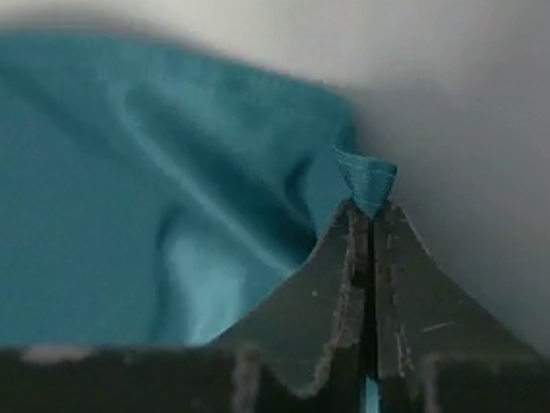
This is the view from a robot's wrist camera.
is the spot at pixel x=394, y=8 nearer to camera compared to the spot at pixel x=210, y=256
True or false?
True
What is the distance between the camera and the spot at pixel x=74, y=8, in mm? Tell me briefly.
Around 189 millimeters.
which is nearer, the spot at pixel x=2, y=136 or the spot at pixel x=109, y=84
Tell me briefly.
The spot at pixel x=109, y=84.
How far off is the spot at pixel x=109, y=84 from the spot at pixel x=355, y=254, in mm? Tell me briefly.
Around 94 millimeters.
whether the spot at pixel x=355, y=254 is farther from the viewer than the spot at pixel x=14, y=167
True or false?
False
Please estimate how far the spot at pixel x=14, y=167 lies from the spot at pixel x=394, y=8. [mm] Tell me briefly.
About 119 millimeters apart.
